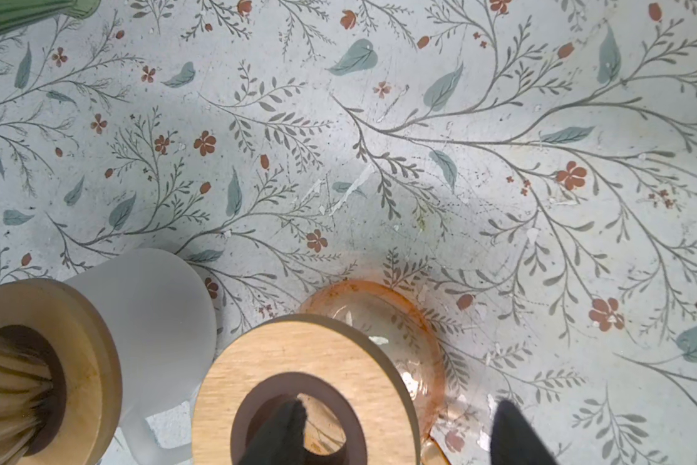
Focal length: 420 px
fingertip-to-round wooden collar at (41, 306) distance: 208 mm
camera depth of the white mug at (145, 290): 249 mm
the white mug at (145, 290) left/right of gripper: left
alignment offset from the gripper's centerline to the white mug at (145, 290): left 146 mm, down 77 mm
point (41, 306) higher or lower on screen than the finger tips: higher
